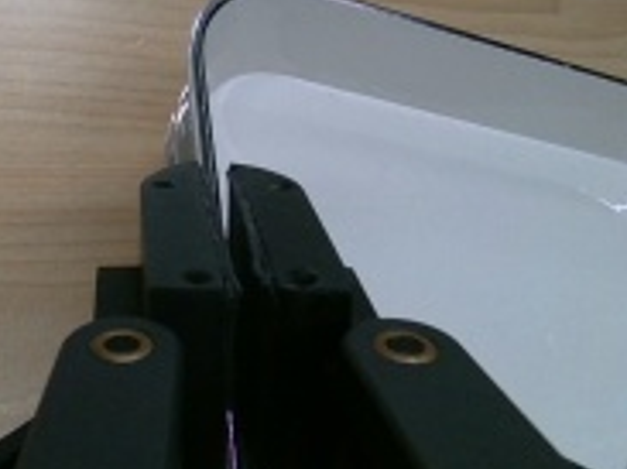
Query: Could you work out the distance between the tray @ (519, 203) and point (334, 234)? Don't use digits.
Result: five centimetres
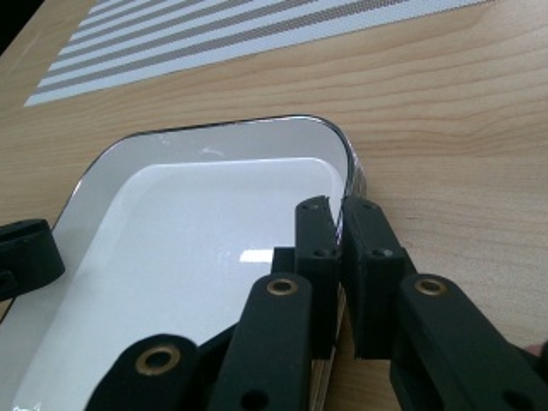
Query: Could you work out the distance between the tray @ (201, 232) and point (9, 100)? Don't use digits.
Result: thirty-eight centimetres
